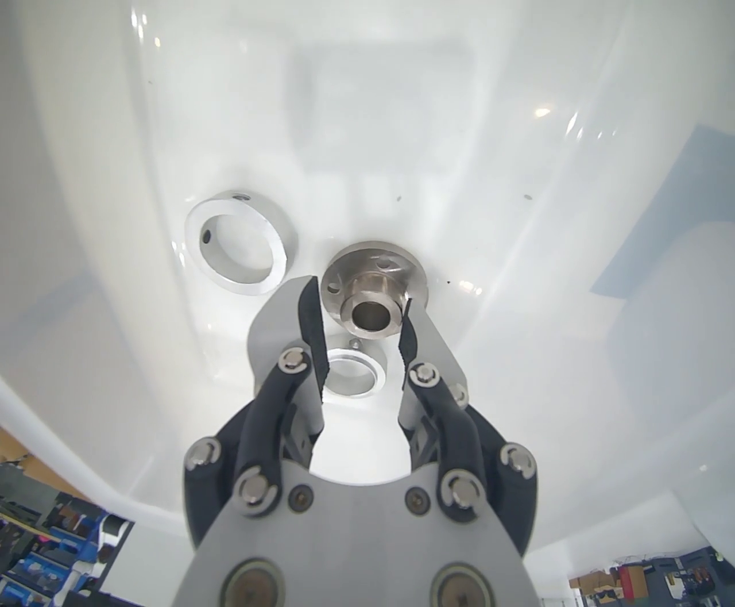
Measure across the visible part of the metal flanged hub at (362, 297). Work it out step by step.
True span ≈ 4.8 cm
Edge pixels: (338, 323), (407, 252)
Apparent span = √((407 - 338)² + (323 - 252)²) = 99 px
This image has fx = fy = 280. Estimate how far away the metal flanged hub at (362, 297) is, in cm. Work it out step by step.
Distance = focal length · true span / apparent span = 280 · 4.8 / 99 = 13.6 cm
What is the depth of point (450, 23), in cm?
8.4
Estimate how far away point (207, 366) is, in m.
0.211
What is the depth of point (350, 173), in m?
0.117
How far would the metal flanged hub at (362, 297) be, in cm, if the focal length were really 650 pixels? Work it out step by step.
Distance = focal length · true span / apparent span = 650 · 4.8 / 99 = 31.5 cm
